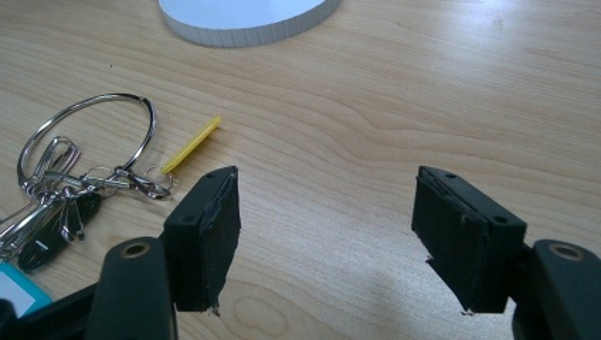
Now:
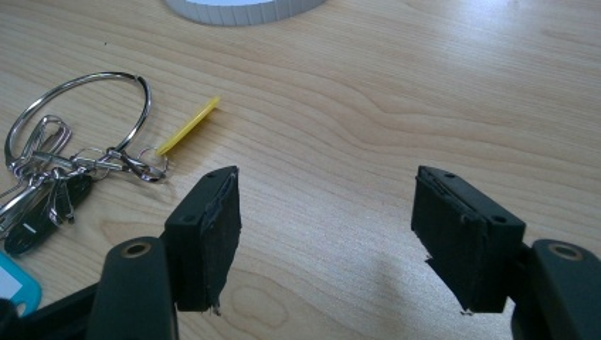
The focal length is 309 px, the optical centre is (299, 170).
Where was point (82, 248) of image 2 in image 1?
[92, 263]
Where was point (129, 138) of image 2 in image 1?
[136, 156]
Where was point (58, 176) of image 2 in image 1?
[69, 194]
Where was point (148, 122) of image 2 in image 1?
[153, 141]
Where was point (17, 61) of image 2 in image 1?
[28, 84]
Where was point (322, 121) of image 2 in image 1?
[318, 137]
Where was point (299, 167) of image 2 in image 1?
[297, 183]
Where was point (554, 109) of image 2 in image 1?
[538, 123]
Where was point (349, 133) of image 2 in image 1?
[344, 149]
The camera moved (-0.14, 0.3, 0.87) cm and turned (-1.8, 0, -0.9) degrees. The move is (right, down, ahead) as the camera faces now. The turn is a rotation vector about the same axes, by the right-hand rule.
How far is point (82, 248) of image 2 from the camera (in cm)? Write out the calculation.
Same point in image 1: (92, 263)
Lens distortion: small
Corrected for the turn = (92, 263) rotated by (1.8, 0, 0.9) degrees = (92, 249)
Parallax in x = 92 - 82 = 10 px
Pixels from centre = 92 - 299 = -207 px
Depth = (focal length × move right - pixels from centre × move ahead) / parallax = (309 × (-0.14) - (-207) × 0.87) / 10 = (-43.26 - (-180.09)) / 10 = 136.83 / 10 = 13.7 cm
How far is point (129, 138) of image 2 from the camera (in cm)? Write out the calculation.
Same point in image 1: (136, 156)
Lens distortion: small
Corrected for the turn = (136, 156) rotated by (1.8, 0, 0.9) degrees = (136, 144)
Parallax in x = 136 - 129 = 7 px, too small to triangulate
Depth by eye ≈ 16.6 cm
